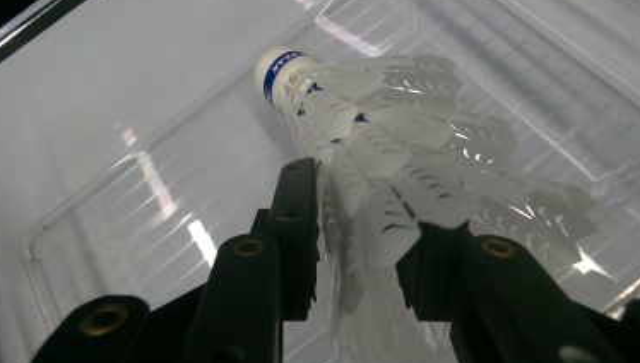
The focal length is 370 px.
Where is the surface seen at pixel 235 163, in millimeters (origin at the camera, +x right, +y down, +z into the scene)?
(-39, -8, 172)

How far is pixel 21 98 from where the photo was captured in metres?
0.219

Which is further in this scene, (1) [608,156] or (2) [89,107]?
(2) [89,107]

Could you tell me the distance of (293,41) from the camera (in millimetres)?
185

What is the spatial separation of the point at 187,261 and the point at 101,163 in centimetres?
7.4

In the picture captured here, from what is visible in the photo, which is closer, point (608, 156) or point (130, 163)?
point (608, 156)

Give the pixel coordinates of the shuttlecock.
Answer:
(389, 148)

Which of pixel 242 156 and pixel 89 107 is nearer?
pixel 242 156

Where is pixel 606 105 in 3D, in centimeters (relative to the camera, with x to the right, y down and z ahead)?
(11.3, -3.0, 14.5)

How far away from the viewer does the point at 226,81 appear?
0.187 meters

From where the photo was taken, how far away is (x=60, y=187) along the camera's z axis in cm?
19.2

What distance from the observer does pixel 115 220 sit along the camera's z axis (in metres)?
0.177

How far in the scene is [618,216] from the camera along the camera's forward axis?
133mm

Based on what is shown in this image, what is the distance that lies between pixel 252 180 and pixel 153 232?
52mm

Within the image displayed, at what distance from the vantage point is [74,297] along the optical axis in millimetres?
170

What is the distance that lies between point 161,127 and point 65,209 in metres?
0.063

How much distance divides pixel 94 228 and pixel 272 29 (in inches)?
5.18

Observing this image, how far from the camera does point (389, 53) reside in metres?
0.171
